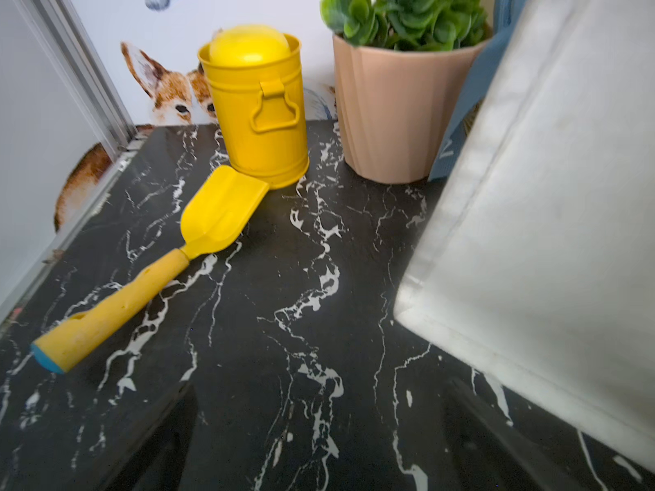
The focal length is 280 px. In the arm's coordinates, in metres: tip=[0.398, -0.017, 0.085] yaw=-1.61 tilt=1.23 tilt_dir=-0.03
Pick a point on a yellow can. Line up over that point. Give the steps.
Yellow can: at (256, 106)
Spot straight below the gripper: (323, 441)
Error right in the image: about -0.053 m
Error up in the image: about 0.207 m
Image right, in the arm's axes = (cos(yaw), sin(yaw)) = (cos(-1.61), sin(-1.61)) = (-0.039, -0.999)
Image up, in the arm's axes = (-sin(yaw), cos(yaw)) = (0.999, -0.039)
Move = error right * image right + error up * image up = -0.053 * (-0.039, -0.999) + 0.207 * (0.999, -0.039) = (0.209, 0.045) m
New position = tip + move = (0.398, -0.017) + (0.209, 0.045) = (0.607, 0.028) m
Distance to move = sqrt(0.209^2 + 0.045^2) = 0.214 m
Lined up before the move (within 0.02 m)? 0.214 >= 0.02, so no
